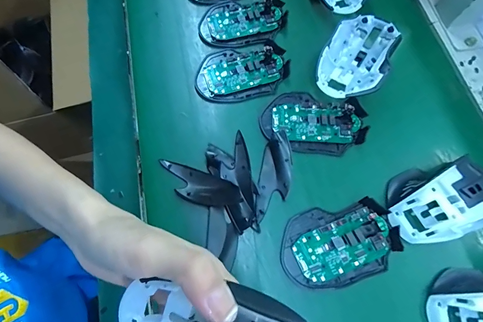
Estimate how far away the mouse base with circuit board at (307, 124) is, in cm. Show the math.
Opposite edges: (259, 118), (368, 129)
Actual span ≈ 12.5 cm
Span in the image = √((368 - 259)² + (129 - 118)²) = 110 px
Focal length ≈ 310 px
Depth = focal length × actual span / span in the image = 310 × 12.5 / 110 = 35.2 cm
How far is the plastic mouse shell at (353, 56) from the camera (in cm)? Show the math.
Opposite edges: (373, 15), (338, 98)
Actual span ≈ 10.7 cm
Span in the image = √((373 - 338)² + (98 - 15)²) = 90 px
Depth = focal length × actual span / span in the image = 310 × 10.7 / 90 = 36.9 cm
